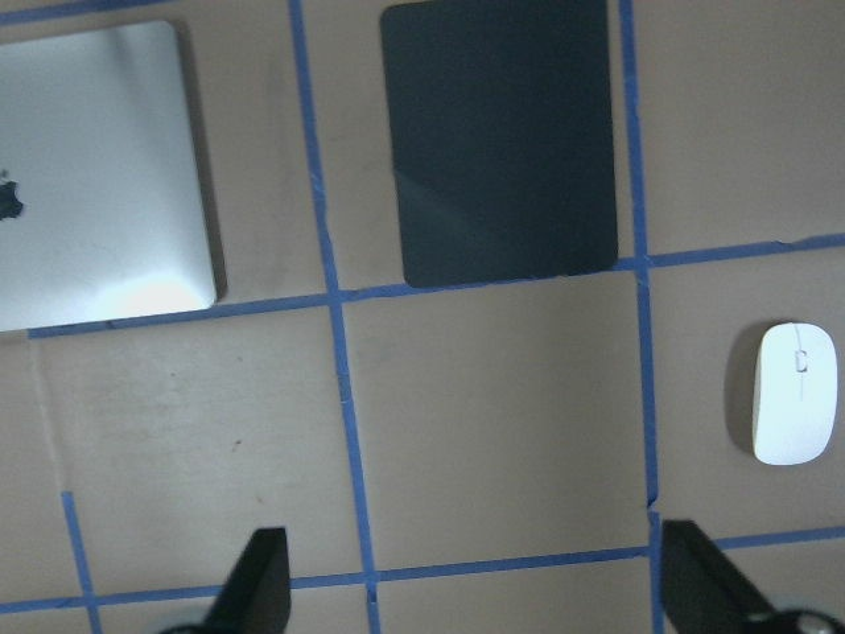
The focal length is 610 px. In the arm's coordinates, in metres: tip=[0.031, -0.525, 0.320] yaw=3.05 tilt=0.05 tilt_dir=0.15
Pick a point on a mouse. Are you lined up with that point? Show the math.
Mouse: at (796, 383)
Spot straight below the gripper: (460, 348)
Error right in the picture ~ 0.252 m
Error up in the picture ~ -0.027 m
Picture right, in the arm's axes = (cos(yaw), sin(yaw)) = (cos(3.05), sin(3.05)) = (-0.996, 0.091)
Picture up, in the arm's axes = (-sin(yaw), cos(yaw)) = (-0.091, -0.996)
Move = error right * picture right + error up * picture up = 0.252 * (-0.996, 0.091) + (-0.027) * (-0.091, -0.996) = (-0.249, 0.050) m
New position = tip + move = (0.031, -0.525) + (-0.249, 0.050) = (-0.218, -0.475) m
Distance to move = sqrt((-0.249)**2 + 0.050**2) = 0.254 m
Lined up (within 0.02 m)? 0.254 >= 0.02, so no
